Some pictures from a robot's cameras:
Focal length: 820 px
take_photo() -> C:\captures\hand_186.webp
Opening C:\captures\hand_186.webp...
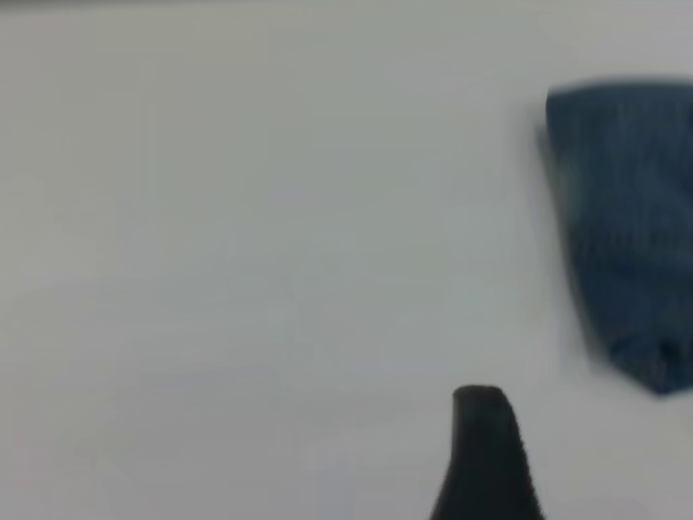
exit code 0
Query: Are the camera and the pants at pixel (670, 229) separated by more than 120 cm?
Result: nope
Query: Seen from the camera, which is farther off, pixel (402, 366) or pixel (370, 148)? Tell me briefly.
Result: Probably pixel (370, 148).
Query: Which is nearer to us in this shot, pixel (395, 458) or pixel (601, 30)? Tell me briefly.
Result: Closer: pixel (395, 458)
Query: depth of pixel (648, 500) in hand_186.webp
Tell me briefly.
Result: The depth is 49.5 cm.
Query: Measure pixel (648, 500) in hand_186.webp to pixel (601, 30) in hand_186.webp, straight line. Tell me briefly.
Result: I get 42.4 cm.
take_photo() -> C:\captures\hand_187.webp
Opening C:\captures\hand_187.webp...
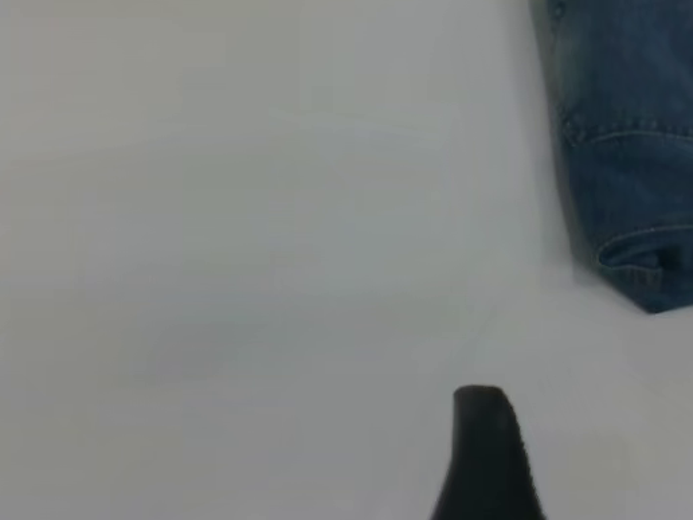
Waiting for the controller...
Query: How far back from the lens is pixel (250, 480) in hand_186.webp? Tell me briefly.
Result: Approximately 48.9 cm.
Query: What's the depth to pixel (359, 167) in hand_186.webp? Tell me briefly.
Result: Somewhere near 62.6 cm.
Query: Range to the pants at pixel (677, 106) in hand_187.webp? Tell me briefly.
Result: 47.6 cm from the camera.
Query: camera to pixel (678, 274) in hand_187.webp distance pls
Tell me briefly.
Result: 45.6 cm.
